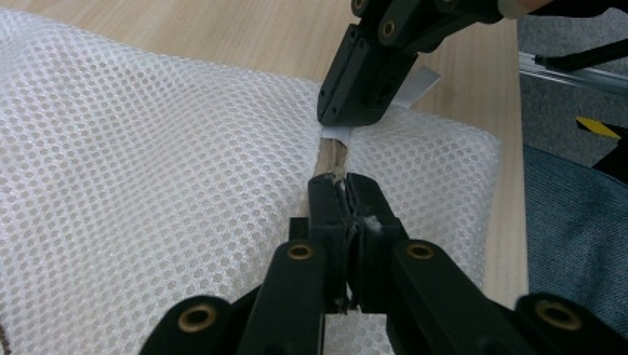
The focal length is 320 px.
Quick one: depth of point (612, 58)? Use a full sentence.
From the lens, point (612, 58) is about 40.4 in away.
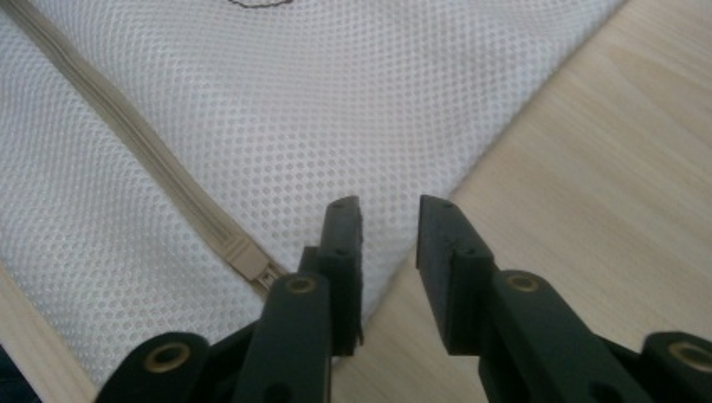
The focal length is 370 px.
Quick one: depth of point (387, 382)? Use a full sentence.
From the lens, point (387, 382) is about 5.0 in away.
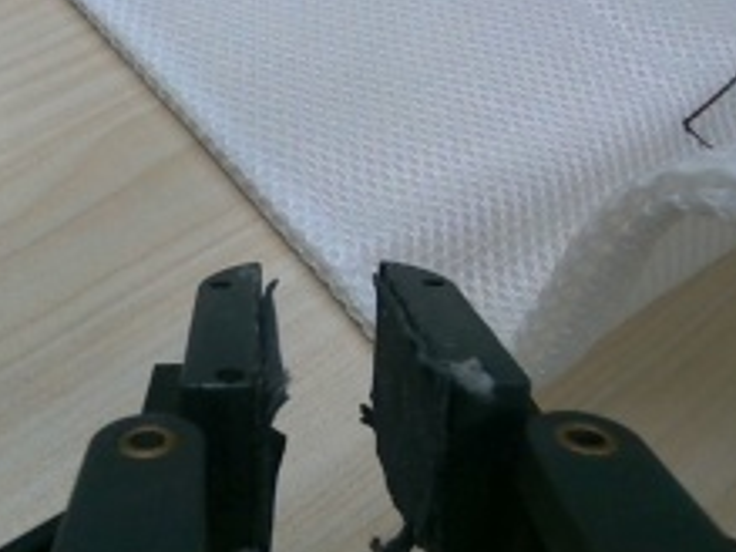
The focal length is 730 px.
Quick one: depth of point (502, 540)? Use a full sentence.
From the lens, point (502, 540) is about 3.0 in away.
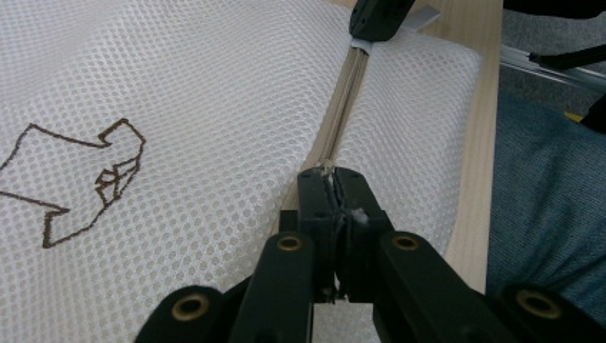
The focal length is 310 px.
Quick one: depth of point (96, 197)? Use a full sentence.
From the lens, point (96, 197) is about 5.4 in away.
